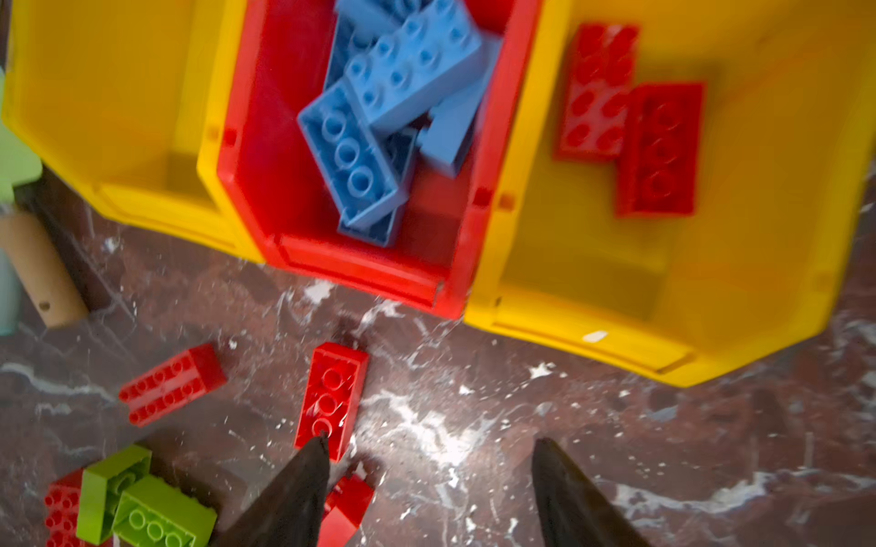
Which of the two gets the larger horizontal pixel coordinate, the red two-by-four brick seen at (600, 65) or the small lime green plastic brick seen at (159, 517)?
the red two-by-four brick
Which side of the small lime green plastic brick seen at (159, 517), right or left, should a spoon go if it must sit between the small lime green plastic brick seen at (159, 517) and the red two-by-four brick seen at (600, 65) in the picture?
right
